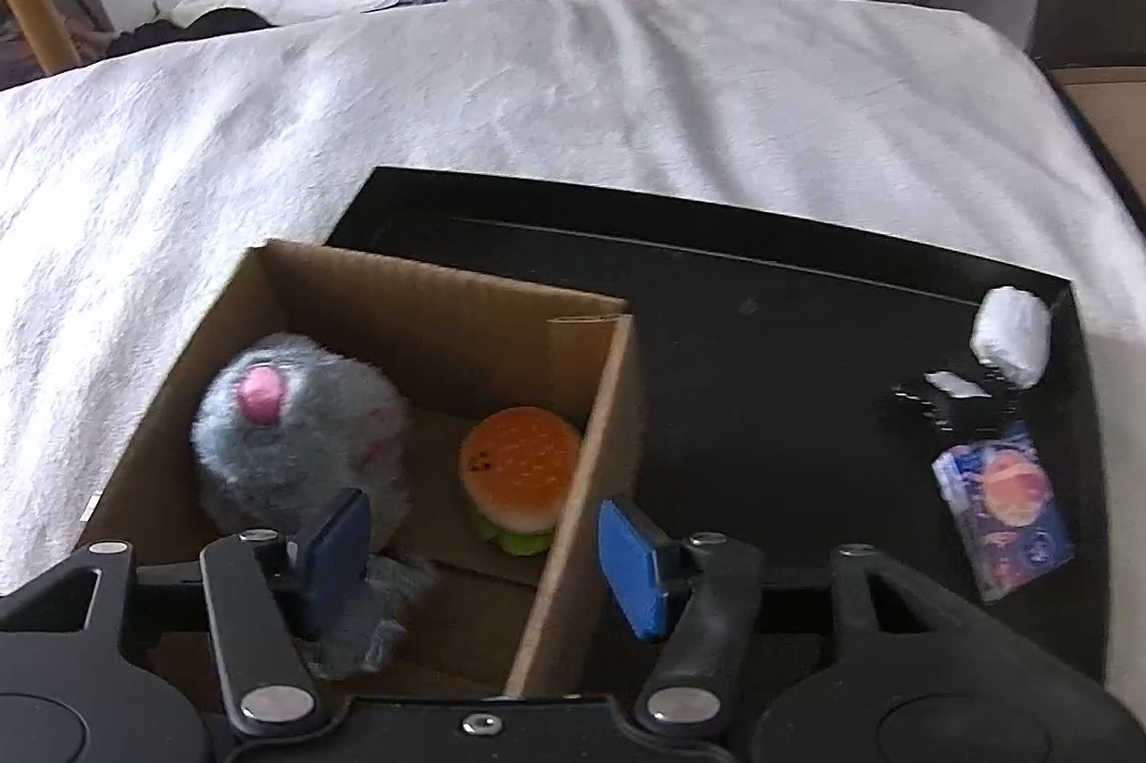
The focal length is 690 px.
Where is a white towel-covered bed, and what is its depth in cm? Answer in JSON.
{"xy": [187, 146], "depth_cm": 47.9}
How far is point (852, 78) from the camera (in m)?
0.415
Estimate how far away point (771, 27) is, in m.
0.460
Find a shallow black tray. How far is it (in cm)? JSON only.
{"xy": [789, 304], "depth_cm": 31.5}
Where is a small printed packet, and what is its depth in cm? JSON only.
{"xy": [1007, 507], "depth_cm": 22.0}
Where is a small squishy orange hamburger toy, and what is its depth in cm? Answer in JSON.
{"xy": [521, 470], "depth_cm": 24.5}
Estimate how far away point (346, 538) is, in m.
0.113
